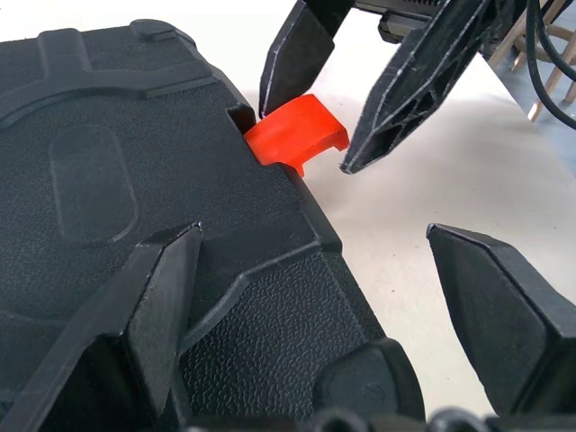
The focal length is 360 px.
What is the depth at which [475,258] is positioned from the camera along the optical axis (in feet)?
0.262

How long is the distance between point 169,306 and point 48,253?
4.8 cm

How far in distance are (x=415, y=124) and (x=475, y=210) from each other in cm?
8.2

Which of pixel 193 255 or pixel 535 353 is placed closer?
pixel 535 353

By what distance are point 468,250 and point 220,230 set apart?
67mm

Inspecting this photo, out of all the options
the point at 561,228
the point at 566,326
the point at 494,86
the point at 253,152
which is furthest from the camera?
the point at 494,86

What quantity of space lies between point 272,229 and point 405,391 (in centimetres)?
5.6

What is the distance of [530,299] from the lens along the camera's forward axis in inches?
2.52

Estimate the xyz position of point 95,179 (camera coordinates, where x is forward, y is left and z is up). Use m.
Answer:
(0.112, 0.061, 0.012)

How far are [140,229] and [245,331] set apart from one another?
0.043 metres

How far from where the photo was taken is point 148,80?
0.140 m

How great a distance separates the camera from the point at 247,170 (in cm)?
12.1

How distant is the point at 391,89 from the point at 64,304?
11.2 cm

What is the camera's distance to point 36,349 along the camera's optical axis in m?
0.082

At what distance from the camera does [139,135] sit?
0.410 ft

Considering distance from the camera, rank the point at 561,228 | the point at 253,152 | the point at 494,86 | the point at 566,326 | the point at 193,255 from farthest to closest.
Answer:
the point at 494,86 → the point at 561,228 → the point at 253,152 → the point at 193,255 → the point at 566,326

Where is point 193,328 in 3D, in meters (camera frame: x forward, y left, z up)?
(0.091, 0.024, -0.028)

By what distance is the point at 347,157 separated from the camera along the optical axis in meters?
0.135

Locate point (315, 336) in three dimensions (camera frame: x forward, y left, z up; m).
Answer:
(0.094, -0.008, -0.032)

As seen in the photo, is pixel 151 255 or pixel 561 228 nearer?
pixel 151 255

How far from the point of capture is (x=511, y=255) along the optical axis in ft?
0.247

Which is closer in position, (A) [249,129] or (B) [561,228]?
(A) [249,129]

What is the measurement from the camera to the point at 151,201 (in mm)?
110
